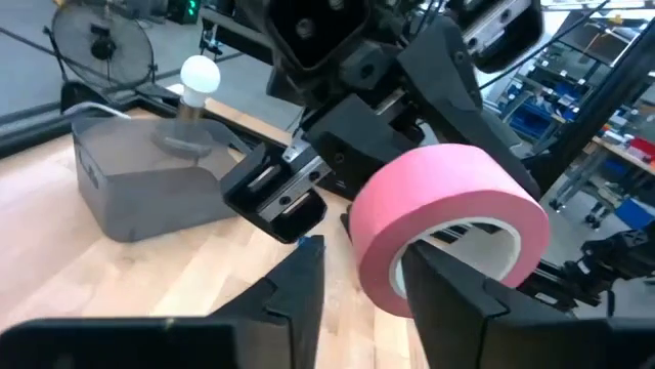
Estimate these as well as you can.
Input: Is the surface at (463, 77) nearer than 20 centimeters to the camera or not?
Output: yep
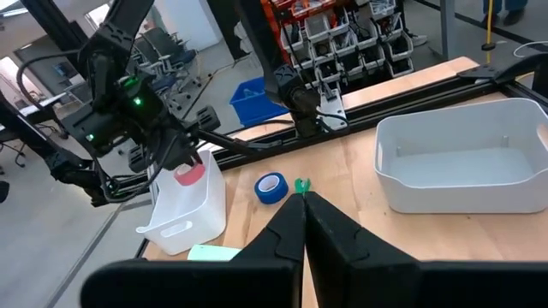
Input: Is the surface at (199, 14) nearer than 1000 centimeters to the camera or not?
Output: yep
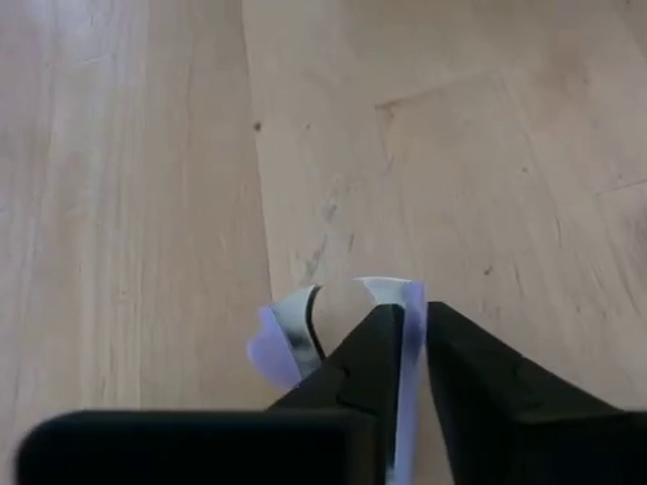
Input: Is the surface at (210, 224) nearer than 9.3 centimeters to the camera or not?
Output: nope
